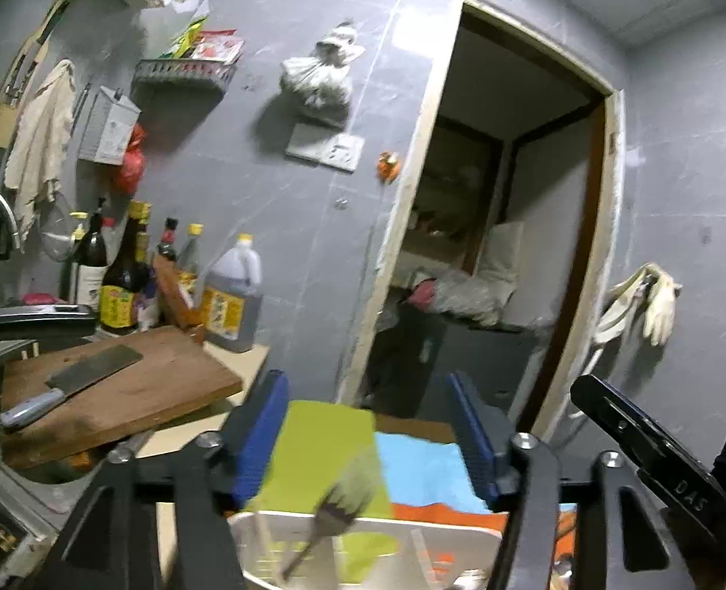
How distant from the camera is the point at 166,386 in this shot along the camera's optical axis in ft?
1.217

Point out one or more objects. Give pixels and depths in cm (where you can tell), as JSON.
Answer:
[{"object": "fork", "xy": [334, 520], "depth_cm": 15.9}, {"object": "wooden cutting board", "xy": [152, 396], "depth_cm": 34.2}, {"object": "cleaver", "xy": [84, 375]}]

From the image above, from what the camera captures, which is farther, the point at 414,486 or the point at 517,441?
the point at 414,486

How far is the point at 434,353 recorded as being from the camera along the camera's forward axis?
1228mm

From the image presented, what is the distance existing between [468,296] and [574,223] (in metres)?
0.610

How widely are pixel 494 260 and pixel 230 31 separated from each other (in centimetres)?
169.7

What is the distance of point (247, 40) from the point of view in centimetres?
63.2

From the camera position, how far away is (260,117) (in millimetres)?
676

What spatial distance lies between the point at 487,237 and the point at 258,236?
158.9cm

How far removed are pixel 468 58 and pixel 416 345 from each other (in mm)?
1415

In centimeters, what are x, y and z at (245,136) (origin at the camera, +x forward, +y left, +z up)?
(68.0, 28.5, 38.3)

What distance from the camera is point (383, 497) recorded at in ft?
1.104

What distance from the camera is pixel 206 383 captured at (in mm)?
401

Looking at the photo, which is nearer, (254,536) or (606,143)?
(254,536)

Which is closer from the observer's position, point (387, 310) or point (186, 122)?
point (186, 122)

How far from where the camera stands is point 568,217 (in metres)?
1.250

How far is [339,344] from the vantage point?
0.792 meters

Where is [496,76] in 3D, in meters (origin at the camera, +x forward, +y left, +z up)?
(1.272, -0.680, 1.120)
